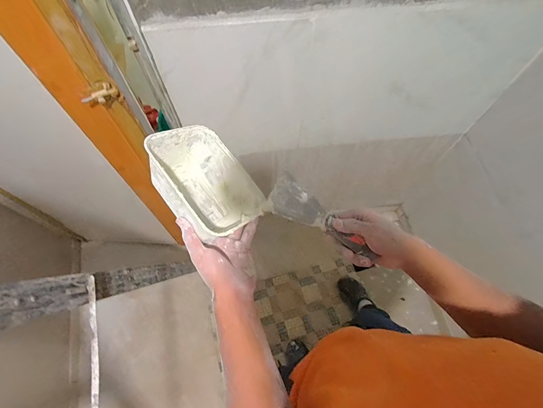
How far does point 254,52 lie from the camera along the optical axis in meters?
0.680

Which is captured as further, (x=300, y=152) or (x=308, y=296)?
(x=308, y=296)

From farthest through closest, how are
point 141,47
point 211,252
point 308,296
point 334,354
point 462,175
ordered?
point 308,296 → point 462,175 → point 141,47 → point 334,354 → point 211,252

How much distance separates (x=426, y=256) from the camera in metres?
0.446

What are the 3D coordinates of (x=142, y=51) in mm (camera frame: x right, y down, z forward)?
(-289, -341, 657)

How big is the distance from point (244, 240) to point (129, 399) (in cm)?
123.1

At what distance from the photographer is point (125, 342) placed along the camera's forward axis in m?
1.290

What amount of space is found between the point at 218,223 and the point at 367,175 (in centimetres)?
106.4

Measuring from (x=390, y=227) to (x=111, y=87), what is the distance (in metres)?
0.581

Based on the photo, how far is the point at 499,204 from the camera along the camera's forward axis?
1163 mm

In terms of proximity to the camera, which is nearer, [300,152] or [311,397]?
[311,397]

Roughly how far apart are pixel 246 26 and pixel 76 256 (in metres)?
1.381

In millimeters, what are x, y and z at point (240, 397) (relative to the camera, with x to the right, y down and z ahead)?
(-40, 246, 373)

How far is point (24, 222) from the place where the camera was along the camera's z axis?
47.32 inches

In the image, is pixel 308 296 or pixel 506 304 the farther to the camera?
pixel 308 296

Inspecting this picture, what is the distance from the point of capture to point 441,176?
1.240m

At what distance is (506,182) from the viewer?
1.066 meters

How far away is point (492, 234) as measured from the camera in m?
1.291

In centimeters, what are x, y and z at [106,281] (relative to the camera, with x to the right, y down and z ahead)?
(-31.7, 14.9, 56.6)

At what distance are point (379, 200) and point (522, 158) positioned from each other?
602mm

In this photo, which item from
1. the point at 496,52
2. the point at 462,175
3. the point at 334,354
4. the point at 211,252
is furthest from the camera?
the point at 462,175

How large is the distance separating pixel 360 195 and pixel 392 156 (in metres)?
0.281

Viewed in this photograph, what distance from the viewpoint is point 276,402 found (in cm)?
38.2
